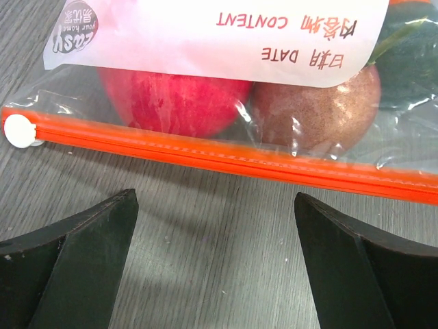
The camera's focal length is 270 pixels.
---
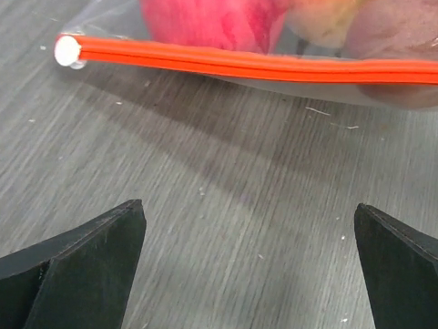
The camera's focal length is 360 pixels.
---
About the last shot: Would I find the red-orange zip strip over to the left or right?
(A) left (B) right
(A)
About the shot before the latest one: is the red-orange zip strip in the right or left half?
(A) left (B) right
(B)
